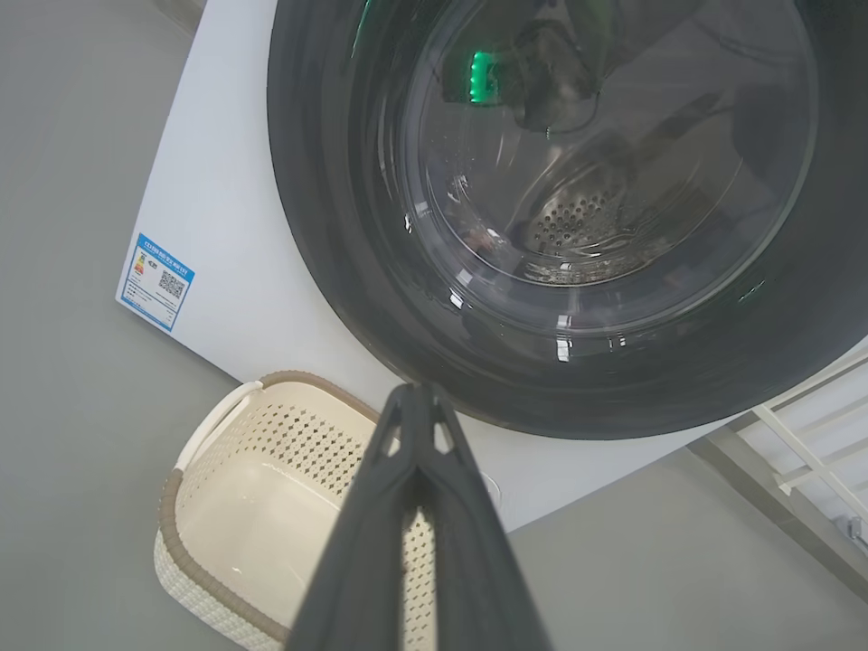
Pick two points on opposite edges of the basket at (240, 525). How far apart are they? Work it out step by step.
True size ≈ 23.5 cm
Endpoints: (201, 619), (304, 373)
Size in pixels = sqrt((304 - 201)^2 + (619 - 373)^2) = 267 px
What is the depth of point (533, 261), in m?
0.431
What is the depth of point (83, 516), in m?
0.397
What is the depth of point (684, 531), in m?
1.120
